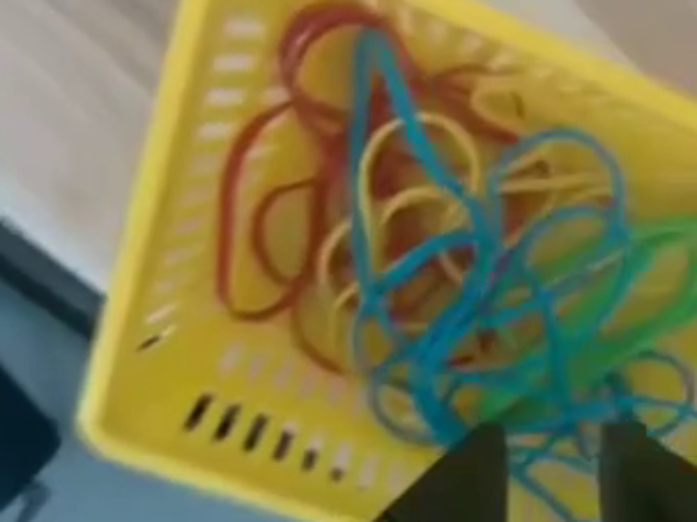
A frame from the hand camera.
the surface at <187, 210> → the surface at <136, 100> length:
5 cm.
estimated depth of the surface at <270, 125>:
18 cm.
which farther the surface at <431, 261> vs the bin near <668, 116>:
The surface at <431, 261>.
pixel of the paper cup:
No paper cup in view.
